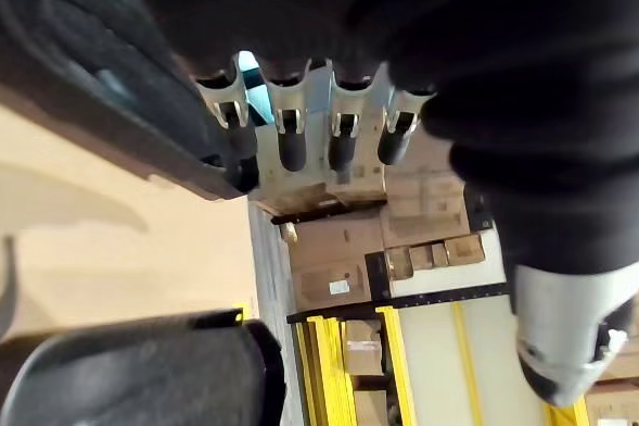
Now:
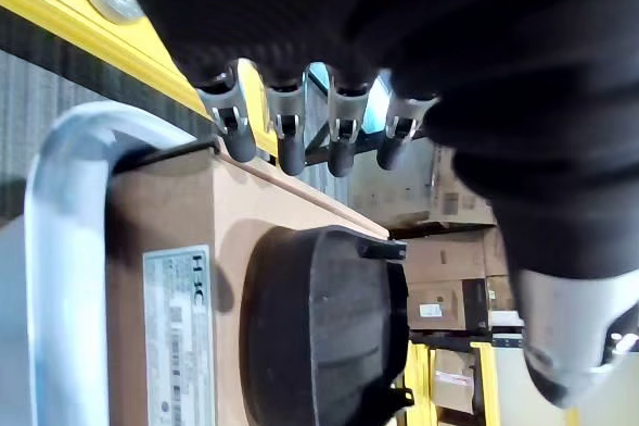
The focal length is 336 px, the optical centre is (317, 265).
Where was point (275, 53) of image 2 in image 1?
on the gripper
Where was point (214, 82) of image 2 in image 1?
on the gripper
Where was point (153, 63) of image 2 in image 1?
out of view
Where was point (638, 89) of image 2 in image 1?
on the gripper
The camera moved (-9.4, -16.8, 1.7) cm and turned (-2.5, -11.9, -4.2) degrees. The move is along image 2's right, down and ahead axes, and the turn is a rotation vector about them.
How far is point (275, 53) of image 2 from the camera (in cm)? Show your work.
In image 1: it moves with the camera, so can't triangulate
Depth by eye ≈ 7.9 cm
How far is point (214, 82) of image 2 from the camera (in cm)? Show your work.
In image 1: it moves with the camera, so can't triangulate
Depth by eye ≈ 9.9 cm
